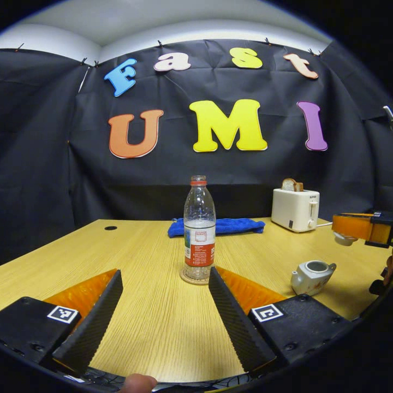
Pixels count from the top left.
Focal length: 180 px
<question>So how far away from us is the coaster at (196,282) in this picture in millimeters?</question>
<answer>Close to 279 millimetres.</answer>
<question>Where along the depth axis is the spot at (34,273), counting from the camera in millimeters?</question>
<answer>219 millimetres from the camera.</answer>
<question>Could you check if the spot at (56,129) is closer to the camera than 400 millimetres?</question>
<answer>Nope.</answer>
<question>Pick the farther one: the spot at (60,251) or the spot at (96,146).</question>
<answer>The spot at (96,146) is farther.</answer>
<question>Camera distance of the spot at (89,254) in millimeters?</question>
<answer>Close to 365 millimetres.</answer>
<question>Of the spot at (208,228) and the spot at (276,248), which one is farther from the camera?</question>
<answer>The spot at (276,248) is further.</answer>
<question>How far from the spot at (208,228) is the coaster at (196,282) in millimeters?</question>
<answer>I'd say 118 millimetres.</answer>
